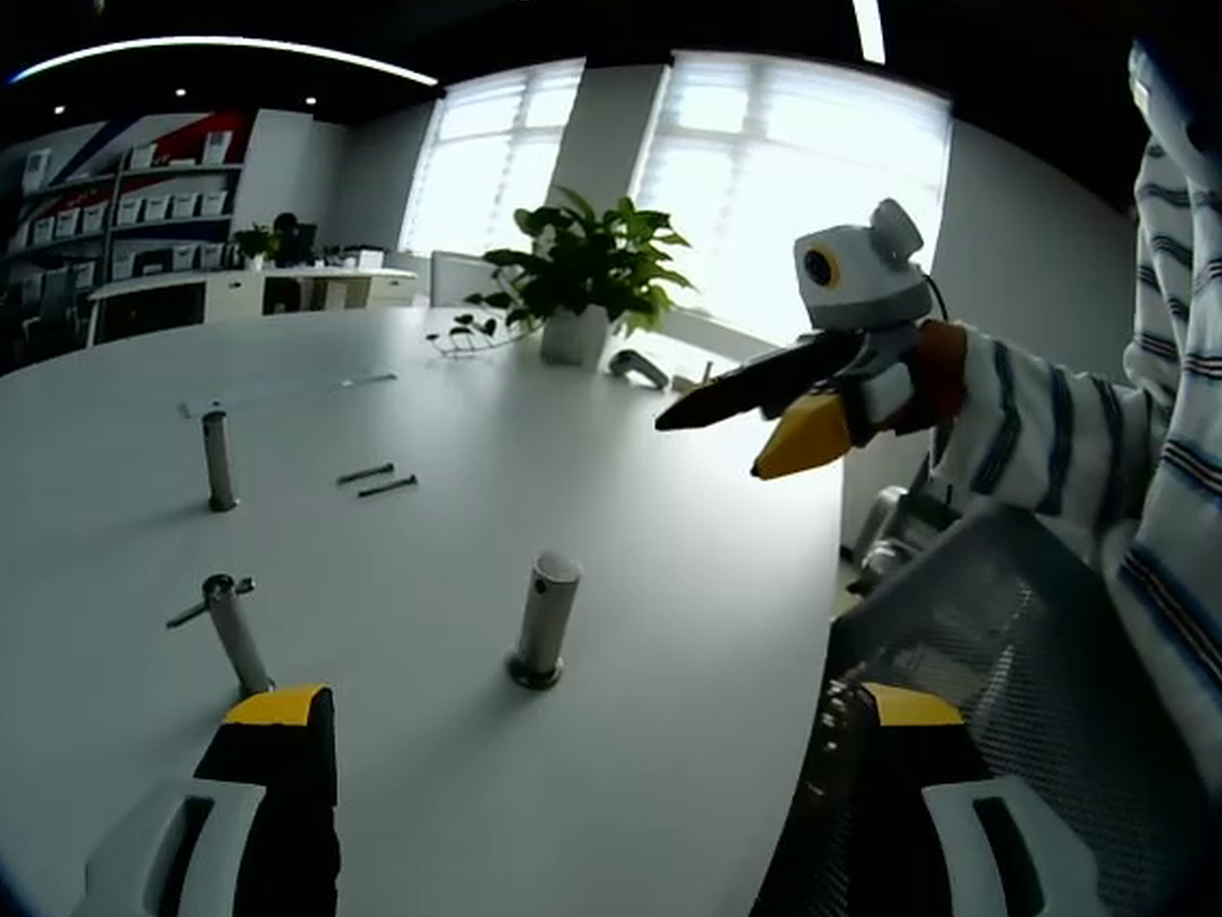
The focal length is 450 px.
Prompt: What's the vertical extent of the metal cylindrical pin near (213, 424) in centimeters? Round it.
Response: 6

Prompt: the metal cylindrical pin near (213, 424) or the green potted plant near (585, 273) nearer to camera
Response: metal cylindrical pin

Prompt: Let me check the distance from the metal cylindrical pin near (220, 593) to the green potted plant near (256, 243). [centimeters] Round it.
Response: 333

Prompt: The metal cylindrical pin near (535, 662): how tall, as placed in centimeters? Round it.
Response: 7

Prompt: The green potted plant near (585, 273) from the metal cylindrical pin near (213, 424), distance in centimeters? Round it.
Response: 70

